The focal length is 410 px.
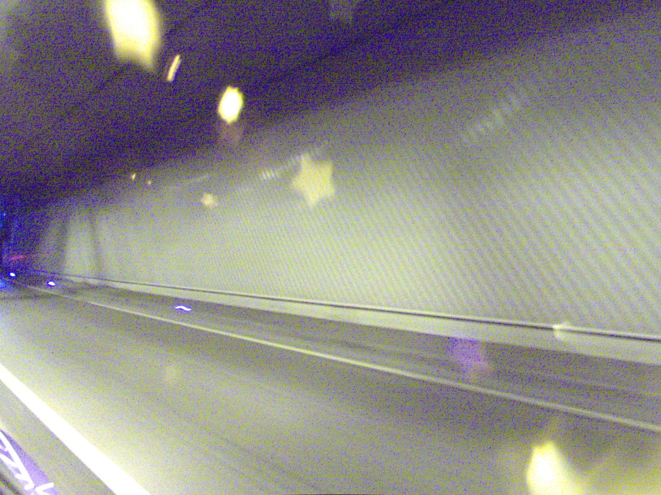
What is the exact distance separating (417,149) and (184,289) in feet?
25.9

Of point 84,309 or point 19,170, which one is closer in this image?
point 84,309

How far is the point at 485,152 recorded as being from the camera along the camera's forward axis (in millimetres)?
5504

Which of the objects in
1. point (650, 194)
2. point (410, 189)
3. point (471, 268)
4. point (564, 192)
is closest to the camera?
point (650, 194)

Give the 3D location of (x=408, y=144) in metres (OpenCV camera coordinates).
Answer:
(1.19, -1.53, 6.28)

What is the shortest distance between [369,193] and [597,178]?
323cm

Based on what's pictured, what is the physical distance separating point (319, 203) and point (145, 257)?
7.81 metres

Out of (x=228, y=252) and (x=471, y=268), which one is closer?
(x=471, y=268)

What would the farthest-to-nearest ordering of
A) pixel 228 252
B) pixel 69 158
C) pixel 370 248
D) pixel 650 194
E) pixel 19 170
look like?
pixel 19 170 → pixel 69 158 → pixel 228 252 → pixel 370 248 → pixel 650 194

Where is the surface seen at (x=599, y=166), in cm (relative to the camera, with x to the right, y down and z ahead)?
(305, -90, 462)

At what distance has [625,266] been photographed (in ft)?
14.7

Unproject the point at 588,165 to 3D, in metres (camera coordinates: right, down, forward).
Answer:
(2.97, -0.92, 4.68)

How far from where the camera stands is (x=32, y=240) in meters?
25.9

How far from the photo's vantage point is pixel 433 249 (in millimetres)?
6083

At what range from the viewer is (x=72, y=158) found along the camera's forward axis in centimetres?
1639

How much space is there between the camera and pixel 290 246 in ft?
27.0

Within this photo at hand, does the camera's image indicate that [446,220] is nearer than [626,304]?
No

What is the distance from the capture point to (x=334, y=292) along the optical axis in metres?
7.38

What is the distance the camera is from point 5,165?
17.6m

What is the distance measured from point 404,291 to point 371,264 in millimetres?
771

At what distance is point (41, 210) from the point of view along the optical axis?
76.2 ft

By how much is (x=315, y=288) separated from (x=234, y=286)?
2835mm

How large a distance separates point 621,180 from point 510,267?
1561 mm
